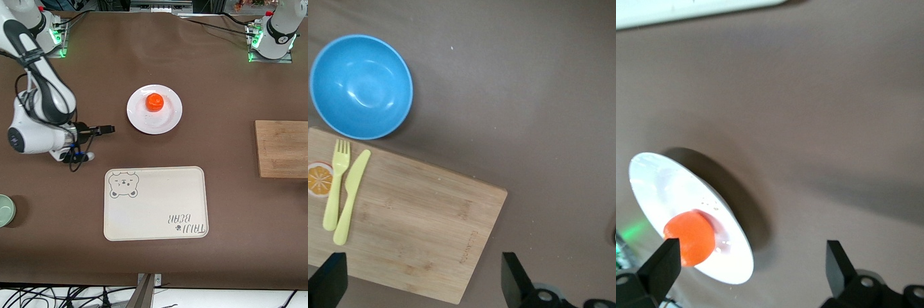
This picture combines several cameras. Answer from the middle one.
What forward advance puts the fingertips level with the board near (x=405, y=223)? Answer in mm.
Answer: 269
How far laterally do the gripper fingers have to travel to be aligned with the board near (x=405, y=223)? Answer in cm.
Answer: 5.0 to the left
